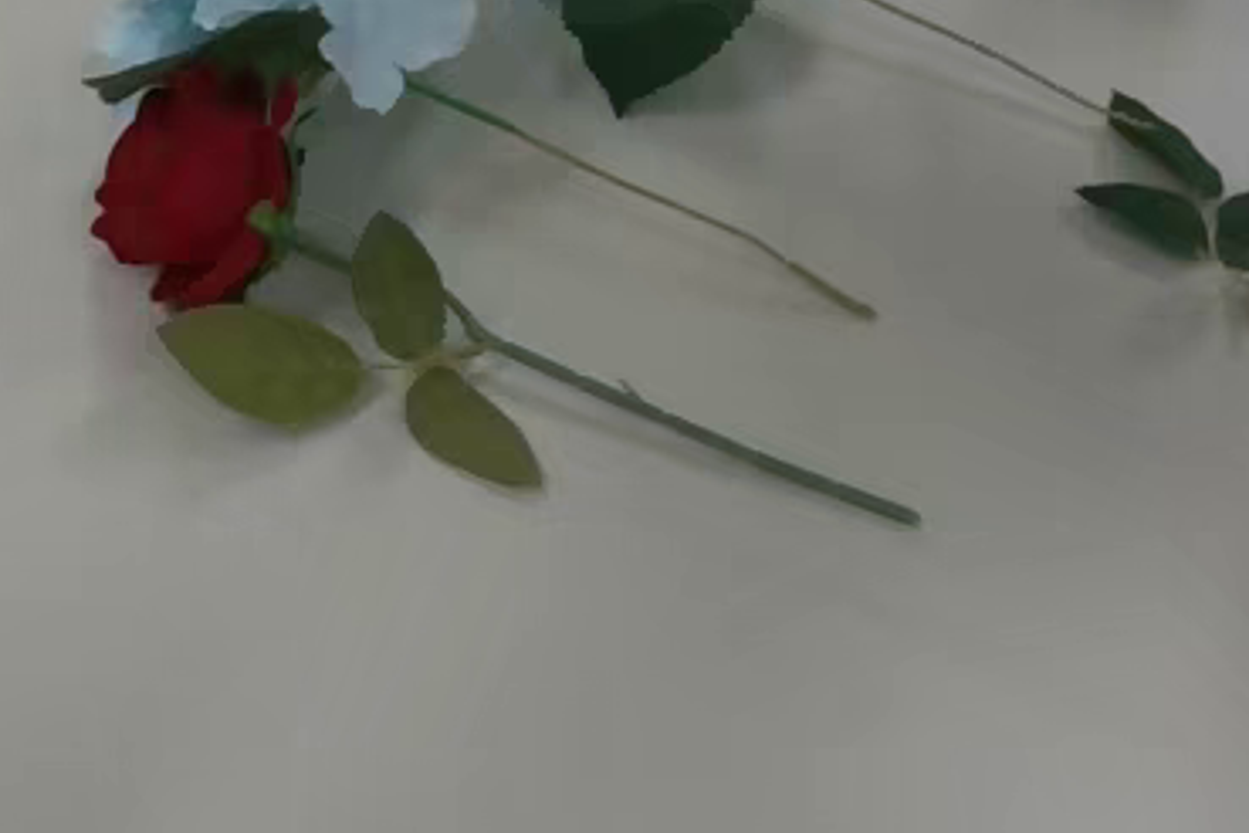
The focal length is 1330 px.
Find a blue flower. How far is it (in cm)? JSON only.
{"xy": [377, 25], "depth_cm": 45.0}
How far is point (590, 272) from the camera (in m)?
0.518
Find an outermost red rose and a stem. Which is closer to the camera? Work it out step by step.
Outermost red rose: at (187, 181), depth: about 43.6 cm
Stem: at (858, 309), depth: about 52.2 cm
Comparison: 43.6 < 52.2
Closer: outermost red rose
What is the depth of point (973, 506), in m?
0.477
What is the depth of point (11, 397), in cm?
46.2
